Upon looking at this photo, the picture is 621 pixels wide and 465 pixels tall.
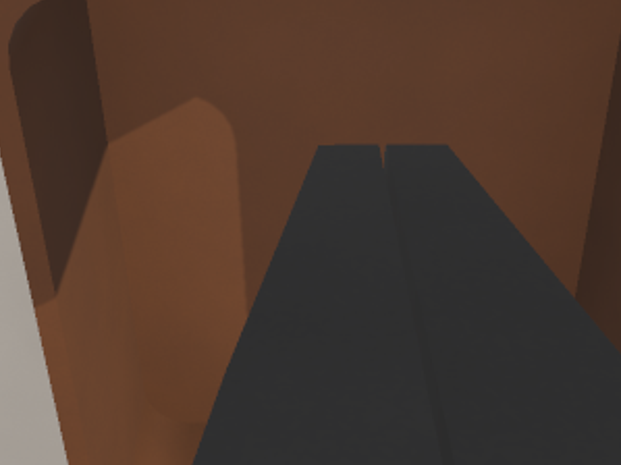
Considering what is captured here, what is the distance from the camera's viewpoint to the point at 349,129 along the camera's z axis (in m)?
0.23

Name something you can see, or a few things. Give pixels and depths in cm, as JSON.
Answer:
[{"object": "bin", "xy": [248, 86], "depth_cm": 21.7}]

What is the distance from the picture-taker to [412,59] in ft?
0.70

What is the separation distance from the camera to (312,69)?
0.706ft

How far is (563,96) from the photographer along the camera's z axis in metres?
0.22

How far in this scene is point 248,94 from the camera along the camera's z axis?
0.22m

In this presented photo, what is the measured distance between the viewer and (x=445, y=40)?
0.693 ft
